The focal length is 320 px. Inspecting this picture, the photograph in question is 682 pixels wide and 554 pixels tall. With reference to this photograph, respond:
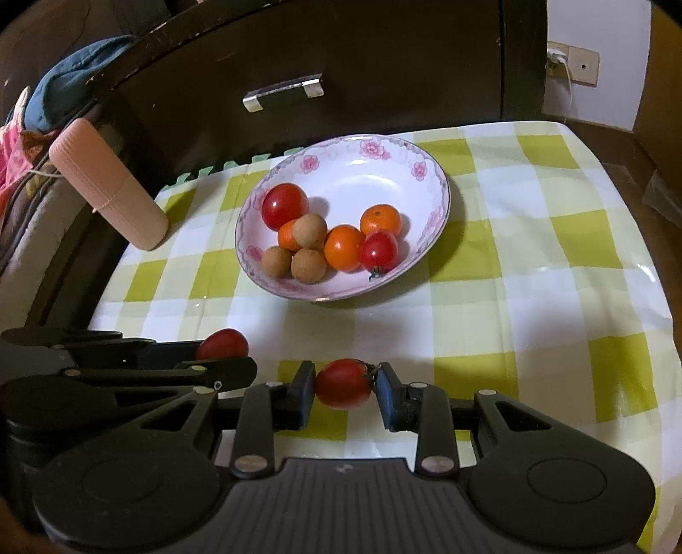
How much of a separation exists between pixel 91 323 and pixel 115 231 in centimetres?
14.6

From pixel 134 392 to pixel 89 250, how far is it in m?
0.385

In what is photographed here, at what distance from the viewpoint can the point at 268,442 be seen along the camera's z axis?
0.211ft

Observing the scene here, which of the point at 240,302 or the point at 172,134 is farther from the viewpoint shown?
the point at 172,134

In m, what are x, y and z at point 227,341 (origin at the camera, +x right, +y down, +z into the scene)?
(-0.069, 0.027, 0.178)

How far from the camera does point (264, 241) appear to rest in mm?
272

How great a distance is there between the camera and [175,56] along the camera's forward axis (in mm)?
242

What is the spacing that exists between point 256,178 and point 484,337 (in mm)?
299

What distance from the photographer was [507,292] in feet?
0.680

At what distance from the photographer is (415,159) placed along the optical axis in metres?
0.258

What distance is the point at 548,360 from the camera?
0.576ft

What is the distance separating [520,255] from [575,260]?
0.153 ft

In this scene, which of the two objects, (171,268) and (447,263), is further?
(171,268)

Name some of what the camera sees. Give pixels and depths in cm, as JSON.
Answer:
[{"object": "smaller red tomato", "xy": [343, 383], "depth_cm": 13.4}, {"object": "ribbed pink cylinder", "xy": [108, 187], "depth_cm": 25.2}, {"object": "flowered white plate", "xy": [367, 169], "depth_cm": 29.0}]

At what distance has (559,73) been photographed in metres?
0.452

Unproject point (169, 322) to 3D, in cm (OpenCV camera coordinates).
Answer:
(-17.2, 2.5, 28.0)

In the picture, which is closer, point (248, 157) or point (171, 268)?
point (171, 268)

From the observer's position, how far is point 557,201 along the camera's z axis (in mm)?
221
